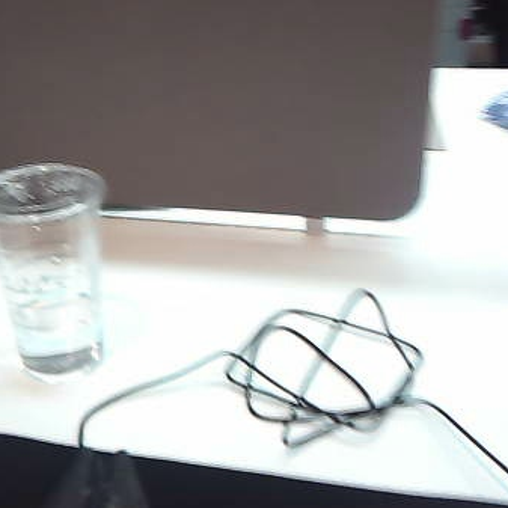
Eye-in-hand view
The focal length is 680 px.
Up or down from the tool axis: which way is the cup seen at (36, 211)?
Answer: Down.
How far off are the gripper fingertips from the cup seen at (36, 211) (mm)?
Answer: 375 mm.
